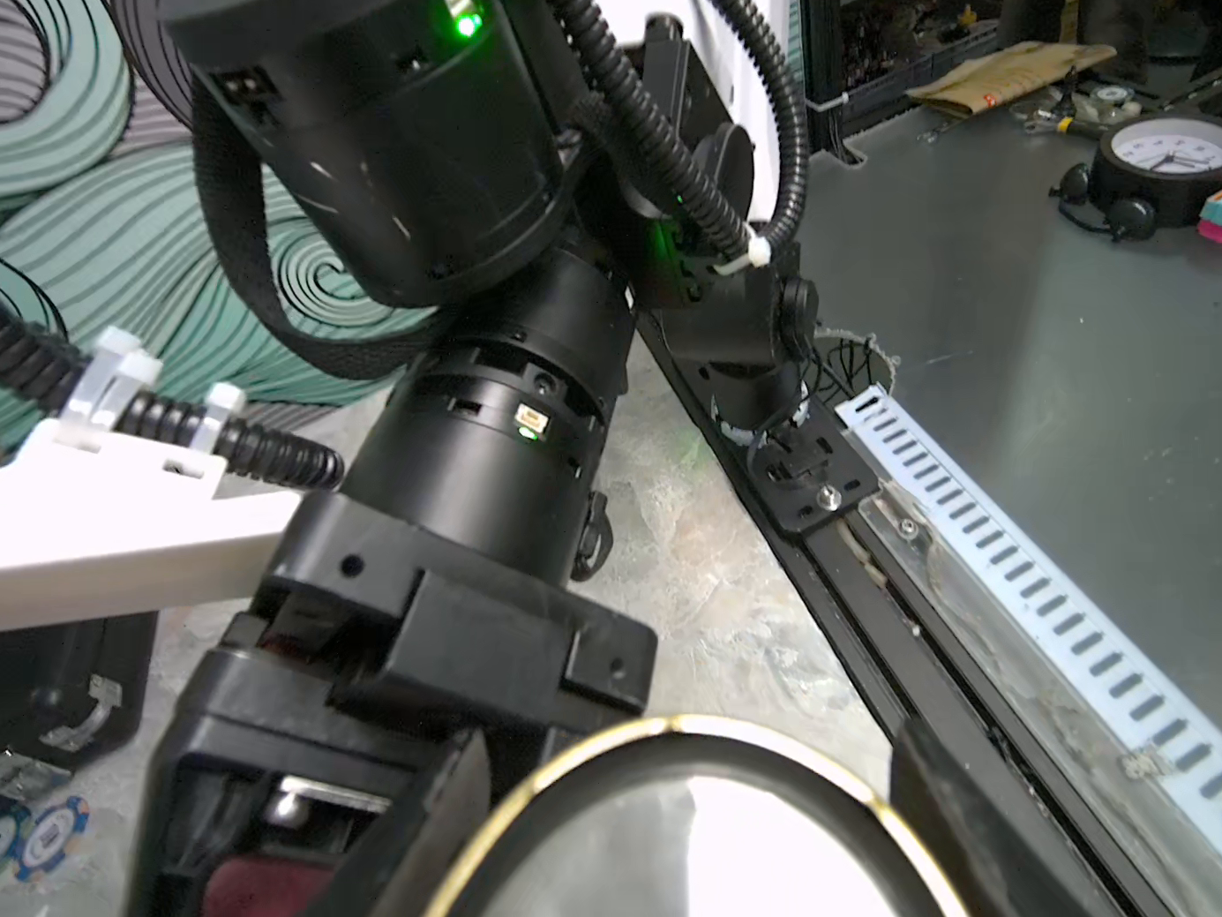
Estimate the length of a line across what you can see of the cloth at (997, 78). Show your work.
Real size ≈ 21.5 cm
Edge pixels: (923, 103), (1095, 46)
Size in pixels = √((1095 − 923)² + (103 − 46)²) = 181 px
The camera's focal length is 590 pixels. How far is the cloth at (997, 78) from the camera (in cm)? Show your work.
Distance from the camera = focal length × real size / size in pixels = 590 × 21.5 / 181 = 70.1 cm
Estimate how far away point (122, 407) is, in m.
0.115
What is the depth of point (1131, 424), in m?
0.379
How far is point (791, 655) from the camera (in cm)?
33.4
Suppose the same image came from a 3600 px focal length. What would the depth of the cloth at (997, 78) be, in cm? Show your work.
Distance from the camera = focal length × real size / size in pixels = 3600 × 21.5 / 181 = 427.6 cm
